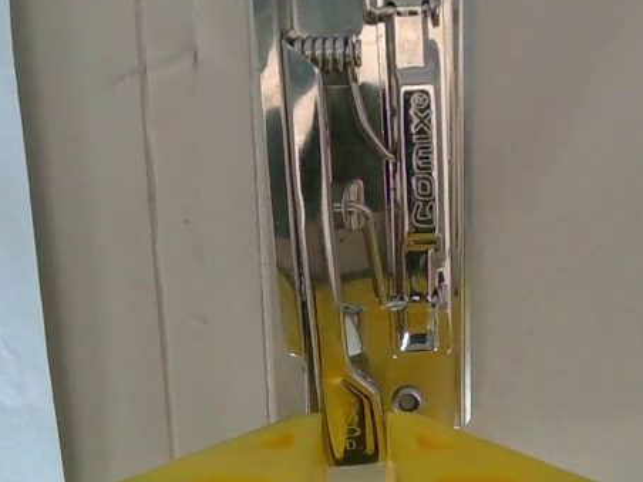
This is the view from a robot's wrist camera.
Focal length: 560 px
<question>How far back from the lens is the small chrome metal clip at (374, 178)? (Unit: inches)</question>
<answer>3.7 in</answer>
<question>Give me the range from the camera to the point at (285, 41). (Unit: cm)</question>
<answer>9.0 cm</answer>
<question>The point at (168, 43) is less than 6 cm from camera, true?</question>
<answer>no</answer>
